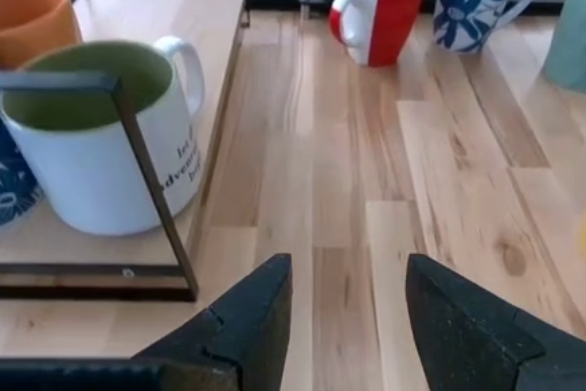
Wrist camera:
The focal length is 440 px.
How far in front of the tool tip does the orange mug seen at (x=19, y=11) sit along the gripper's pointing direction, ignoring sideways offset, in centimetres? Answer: Estimated 25.2 centimetres.
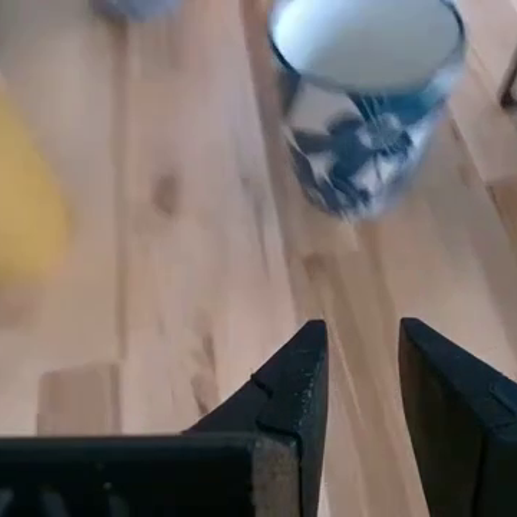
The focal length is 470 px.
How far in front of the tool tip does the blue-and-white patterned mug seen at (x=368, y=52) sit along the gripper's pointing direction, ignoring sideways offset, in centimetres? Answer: Estimated 16.8 centimetres.
